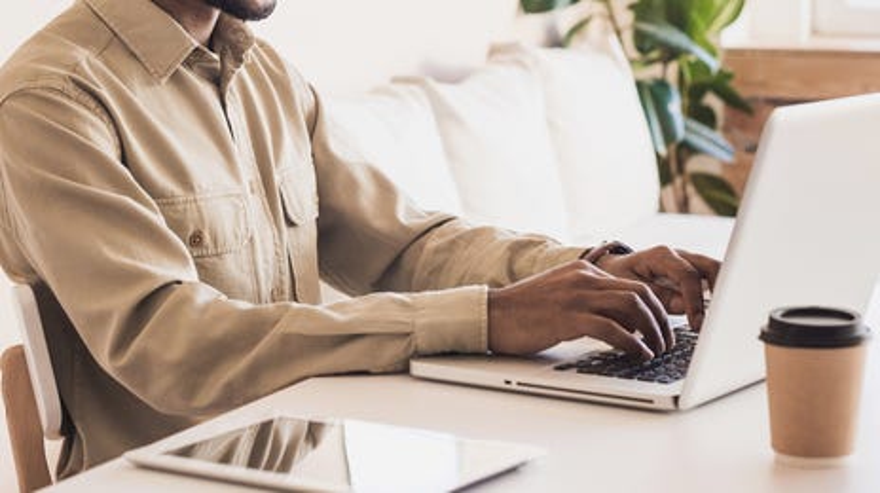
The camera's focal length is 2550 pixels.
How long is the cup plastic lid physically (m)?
Approximately 0.09 m.
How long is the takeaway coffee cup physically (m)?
Approximately 0.14 m.
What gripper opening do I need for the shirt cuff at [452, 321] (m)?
Approximately 0.07 m.
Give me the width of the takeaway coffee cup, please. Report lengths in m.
Approximately 0.08 m.
